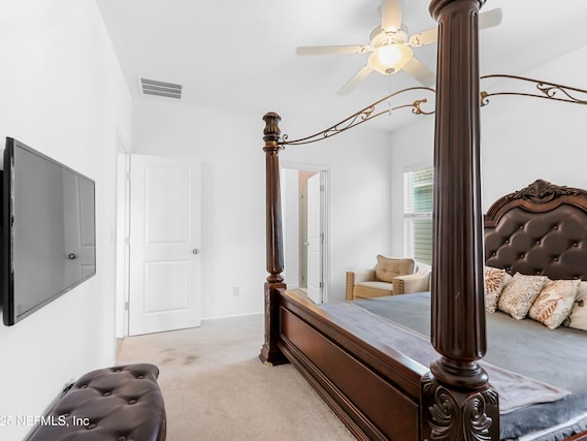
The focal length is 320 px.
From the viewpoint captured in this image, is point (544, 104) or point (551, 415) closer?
point (551, 415)

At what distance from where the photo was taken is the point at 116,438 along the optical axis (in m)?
1.14

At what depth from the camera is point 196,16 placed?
2280mm

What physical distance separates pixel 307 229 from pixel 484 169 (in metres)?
2.85

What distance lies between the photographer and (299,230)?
6.18 meters

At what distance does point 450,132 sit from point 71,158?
5.97 feet

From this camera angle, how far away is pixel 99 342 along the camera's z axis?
91.1 inches

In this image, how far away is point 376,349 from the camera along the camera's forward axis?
4.89 feet

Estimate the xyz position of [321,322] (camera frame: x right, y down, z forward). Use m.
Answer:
(0.18, 0.66, 2.04)

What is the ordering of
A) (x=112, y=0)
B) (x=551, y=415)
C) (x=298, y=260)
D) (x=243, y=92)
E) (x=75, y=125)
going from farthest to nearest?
(x=298, y=260) > (x=243, y=92) > (x=112, y=0) > (x=75, y=125) > (x=551, y=415)

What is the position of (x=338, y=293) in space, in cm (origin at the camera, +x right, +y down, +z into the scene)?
(68, 109, 473)

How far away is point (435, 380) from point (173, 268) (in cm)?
330

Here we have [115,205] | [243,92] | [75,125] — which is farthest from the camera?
[243,92]

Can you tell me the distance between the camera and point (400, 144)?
482 cm

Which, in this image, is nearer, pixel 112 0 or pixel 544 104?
pixel 112 0

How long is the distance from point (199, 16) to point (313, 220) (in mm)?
3339

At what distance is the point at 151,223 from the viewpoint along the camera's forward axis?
3670 mm

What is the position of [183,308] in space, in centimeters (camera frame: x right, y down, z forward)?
(-128, 103, 379)

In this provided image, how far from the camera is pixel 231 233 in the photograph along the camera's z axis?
4.15 meters

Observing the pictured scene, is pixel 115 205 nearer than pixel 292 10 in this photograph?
No

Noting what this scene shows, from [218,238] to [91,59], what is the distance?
2.39m

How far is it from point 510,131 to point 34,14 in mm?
3690

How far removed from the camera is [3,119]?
106cm
